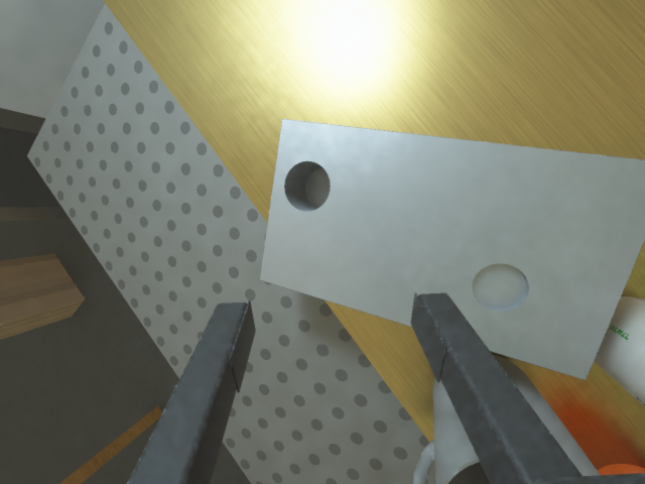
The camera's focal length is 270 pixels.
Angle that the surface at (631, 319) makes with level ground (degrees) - 90°
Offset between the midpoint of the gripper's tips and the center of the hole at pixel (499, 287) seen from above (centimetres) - 8.1 centimeters
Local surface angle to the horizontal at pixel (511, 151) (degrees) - 0°
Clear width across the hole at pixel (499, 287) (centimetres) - 2.8 centimeters
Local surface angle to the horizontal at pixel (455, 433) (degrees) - 88°
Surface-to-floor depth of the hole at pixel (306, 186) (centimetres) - 3.8 centimeters
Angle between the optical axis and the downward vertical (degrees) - 20°
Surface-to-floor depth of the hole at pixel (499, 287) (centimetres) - 0.4 centimeters
